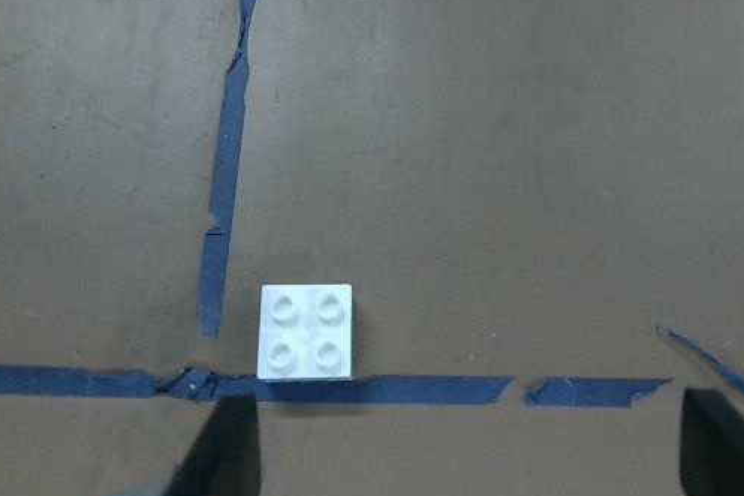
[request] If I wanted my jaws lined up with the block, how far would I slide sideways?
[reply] Left: 2.0 in.
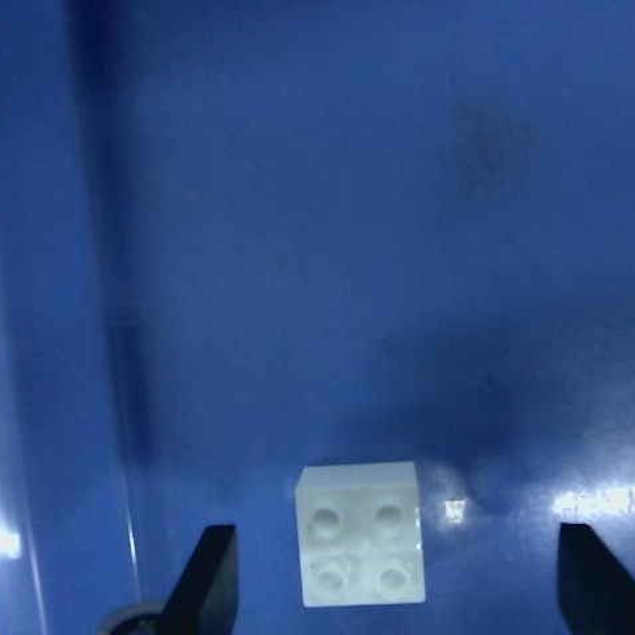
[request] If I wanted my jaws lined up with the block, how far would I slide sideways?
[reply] Left: 0.4 in.
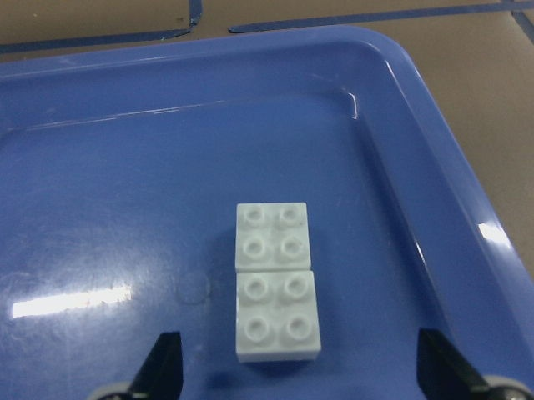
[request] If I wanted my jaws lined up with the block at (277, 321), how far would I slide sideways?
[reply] Left: 0.3 in.
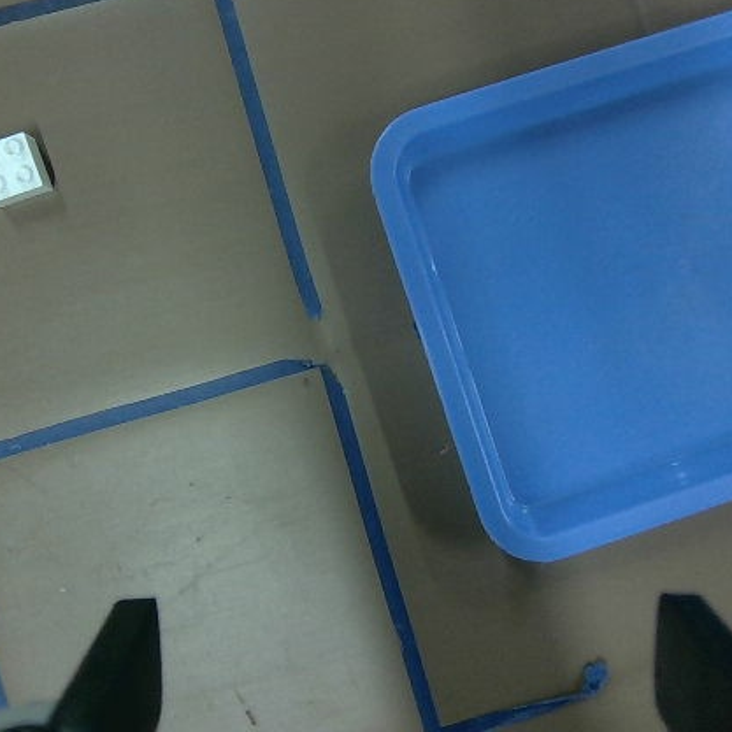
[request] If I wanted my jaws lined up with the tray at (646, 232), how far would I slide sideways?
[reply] Right: 6.4 in.
